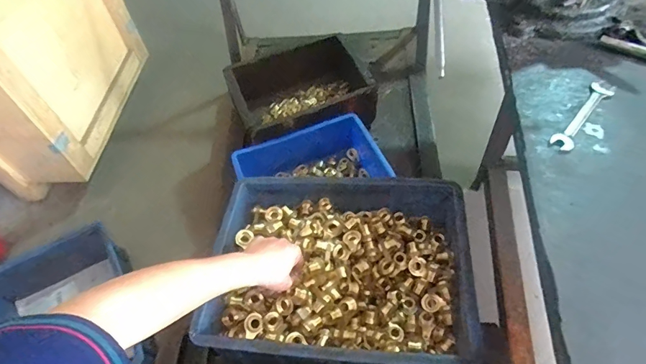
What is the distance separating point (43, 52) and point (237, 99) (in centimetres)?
52.2

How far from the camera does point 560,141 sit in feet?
1.679

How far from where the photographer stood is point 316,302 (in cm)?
63.9

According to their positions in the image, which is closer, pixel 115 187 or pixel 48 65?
pixel 48 65

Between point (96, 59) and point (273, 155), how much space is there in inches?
28.15

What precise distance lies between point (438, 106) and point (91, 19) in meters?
1.269

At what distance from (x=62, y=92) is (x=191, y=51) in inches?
22.52

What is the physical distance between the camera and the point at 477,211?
1.115m

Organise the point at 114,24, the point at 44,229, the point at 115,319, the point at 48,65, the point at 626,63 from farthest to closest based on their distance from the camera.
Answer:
1. the point at 114,24
2. the point at 44,229
3. the point at 48,65
4. the point at 626,63
5. the point at 115,319

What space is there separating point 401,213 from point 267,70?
65.8cm

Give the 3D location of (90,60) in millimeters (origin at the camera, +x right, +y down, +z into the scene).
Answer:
(-728, -381, 1269)

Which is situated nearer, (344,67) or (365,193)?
(365,193)

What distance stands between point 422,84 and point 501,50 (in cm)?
58.2

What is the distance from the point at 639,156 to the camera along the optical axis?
0.491 metres

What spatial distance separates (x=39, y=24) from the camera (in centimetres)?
108.5

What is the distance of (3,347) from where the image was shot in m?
0.243

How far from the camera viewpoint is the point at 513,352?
813 millimetres

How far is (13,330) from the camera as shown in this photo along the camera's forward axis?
0.258 meters

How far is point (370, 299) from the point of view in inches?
27.91

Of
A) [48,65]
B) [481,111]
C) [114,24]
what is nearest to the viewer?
[48,65]

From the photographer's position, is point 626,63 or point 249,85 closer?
point 626,63

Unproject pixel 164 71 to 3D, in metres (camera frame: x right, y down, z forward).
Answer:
(-0.607, -0.422, 1.552)

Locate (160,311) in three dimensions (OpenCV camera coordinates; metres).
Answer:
(-0.164, 0.131, 0.410)
